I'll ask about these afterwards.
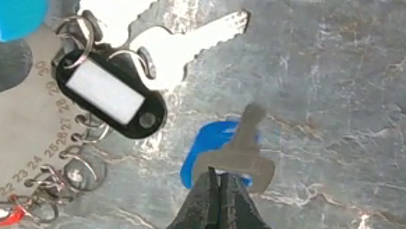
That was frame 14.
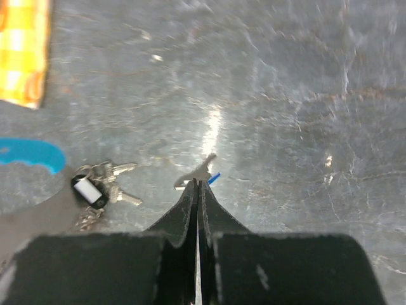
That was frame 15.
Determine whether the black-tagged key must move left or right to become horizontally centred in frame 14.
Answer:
Right
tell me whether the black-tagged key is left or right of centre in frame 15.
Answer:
Left
